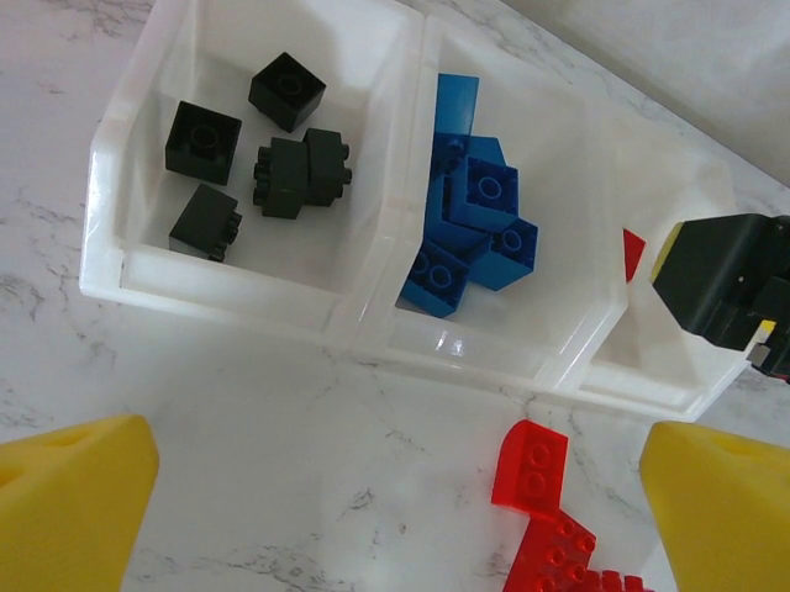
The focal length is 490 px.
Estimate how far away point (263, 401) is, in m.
0.24
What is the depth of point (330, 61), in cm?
28.7
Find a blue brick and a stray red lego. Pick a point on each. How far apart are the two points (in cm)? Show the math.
Blue brick: pixel (484, 200), depth ≈ 25.7 cm
Stray red lego: pixel (531, 469), depth ≈ 26.7 cm
Offset across the image ≈ 15.0 cm
Depth offset = 26.7 − 25.7 = 1.0 cm
Total distance = √(offset across the image² + depth offset²) = √(15.0² + 1.0²) = 15.0 cm
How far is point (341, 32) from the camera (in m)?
0.27
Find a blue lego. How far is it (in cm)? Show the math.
Pixel: (503, 259)
Edge pixels: (491, 235), (519, 278)
Size in the image = √((519 − 491)² + (278 − 235)²) = 51 px
Physical size ≈ 3.0 cm
Depth = focal length × physical size / size in the image = 490 × 3.0 / 51 = 28.8 cm
